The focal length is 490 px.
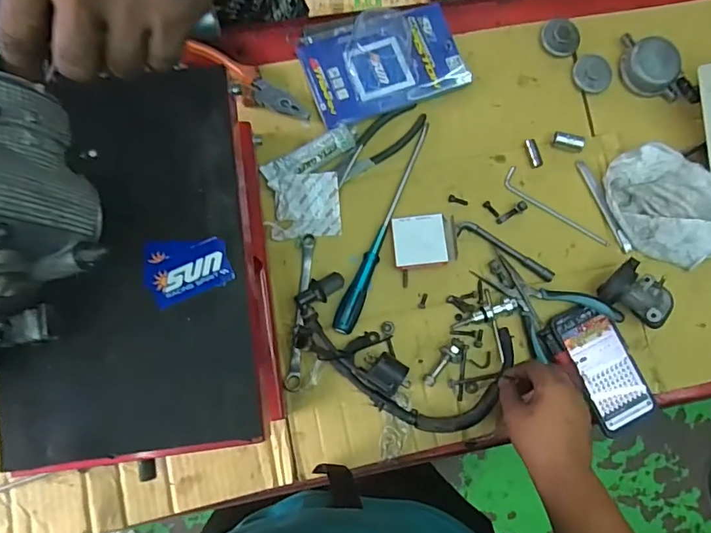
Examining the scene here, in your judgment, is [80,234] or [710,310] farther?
[710,310]

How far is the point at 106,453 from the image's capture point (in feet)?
1.469

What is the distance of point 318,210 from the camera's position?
62.8 centimetres

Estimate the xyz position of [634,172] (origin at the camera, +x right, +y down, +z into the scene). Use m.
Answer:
(0.366, -0.123, 0.624)

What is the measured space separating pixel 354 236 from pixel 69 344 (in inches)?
13.04

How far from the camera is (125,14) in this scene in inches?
10.85

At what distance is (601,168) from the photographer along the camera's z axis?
0.659 meters

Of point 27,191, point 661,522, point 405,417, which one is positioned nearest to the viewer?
point 27,191

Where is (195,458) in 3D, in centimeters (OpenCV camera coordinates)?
(-18.9, 22.9, 59.1)

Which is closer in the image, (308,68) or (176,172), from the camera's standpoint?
(176,172)

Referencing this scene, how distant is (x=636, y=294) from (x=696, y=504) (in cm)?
107.4

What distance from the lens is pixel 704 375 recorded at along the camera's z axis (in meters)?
0.614

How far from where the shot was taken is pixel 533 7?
27.36 inches

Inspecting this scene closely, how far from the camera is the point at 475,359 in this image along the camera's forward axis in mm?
610

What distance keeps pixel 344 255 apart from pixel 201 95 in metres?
0.250

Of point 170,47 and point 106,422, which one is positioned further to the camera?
point 106,422

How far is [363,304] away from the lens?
619 mm

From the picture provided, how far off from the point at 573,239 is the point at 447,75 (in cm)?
27.4

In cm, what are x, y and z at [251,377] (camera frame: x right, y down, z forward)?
(-9.4, 10.2, 45.6)

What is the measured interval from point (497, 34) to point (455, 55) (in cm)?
7.0

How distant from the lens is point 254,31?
2.240 ft

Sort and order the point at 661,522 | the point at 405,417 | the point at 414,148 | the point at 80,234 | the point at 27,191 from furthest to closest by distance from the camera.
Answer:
the point at 661,522, the point at 414,148, the point at 405,417, the point at 80,234, the point at 27,191

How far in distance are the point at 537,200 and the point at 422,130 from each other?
7.07 inches
